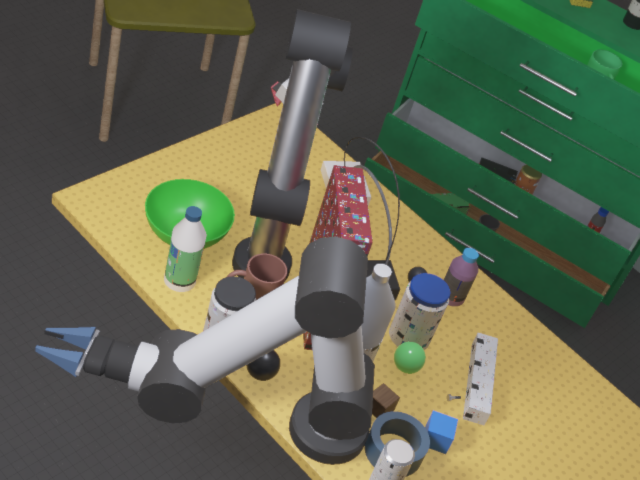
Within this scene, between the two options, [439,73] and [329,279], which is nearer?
[329,279]

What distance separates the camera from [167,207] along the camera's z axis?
2.30 metres

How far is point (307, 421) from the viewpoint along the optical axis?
6.497 feet

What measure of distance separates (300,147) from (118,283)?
123.9 cm

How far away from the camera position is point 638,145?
3014 mm

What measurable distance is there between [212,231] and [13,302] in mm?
957

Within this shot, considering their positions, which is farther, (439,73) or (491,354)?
(439,73)

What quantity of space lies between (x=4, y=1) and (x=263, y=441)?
6.389ft

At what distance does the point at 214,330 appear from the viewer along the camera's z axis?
183.0cm

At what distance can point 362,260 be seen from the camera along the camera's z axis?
5.777 ft

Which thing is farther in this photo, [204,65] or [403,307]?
[204,65]

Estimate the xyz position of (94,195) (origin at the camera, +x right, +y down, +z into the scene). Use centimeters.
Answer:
(-46.0, -9.1, 230.0)

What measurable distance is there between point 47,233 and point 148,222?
1.10 meters

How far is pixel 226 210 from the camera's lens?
2.29 meters

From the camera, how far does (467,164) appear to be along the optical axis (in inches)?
132.85

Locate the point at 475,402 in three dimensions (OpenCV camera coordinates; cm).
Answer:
(28.8, 30.1, 209.3)

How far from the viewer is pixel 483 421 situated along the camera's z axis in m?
2.10

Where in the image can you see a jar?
(420,310)
